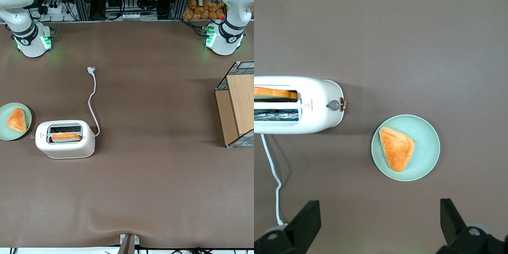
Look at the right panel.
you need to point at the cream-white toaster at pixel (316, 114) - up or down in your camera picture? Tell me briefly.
Up.
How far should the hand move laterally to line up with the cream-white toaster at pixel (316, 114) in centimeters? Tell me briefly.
16.5 centimeters left, more or less.
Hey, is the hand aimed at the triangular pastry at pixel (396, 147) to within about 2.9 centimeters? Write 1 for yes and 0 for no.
0
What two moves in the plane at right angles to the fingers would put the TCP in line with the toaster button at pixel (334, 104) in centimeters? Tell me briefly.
Just 12.8 centimeters left and 6.5 centimeters up.
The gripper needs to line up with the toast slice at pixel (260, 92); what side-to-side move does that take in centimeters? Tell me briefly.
Close to 24.5 centimeters left.
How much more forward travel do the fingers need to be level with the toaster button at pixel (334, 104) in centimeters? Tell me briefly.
The toaster button at pixel (334, 104): 31.6 centimeters.
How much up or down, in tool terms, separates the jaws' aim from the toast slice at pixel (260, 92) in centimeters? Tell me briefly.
It's 8.9 centimeters up.
